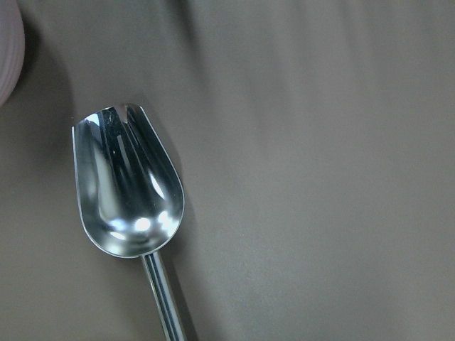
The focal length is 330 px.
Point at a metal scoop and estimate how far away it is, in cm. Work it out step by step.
Location: (128, 185)
Endpoints: (85, 230), (181, 219)
Size in the image = √((181 − 85)² + (230 − 219)²) = 97 px
Actual size ≈ 8.9 cm
Distance = focal length × actual size / size in the image = 330 × 8.9 / 97 = 30.3 cm
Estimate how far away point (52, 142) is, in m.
0.334
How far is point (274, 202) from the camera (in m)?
0.346
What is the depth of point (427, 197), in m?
0.349
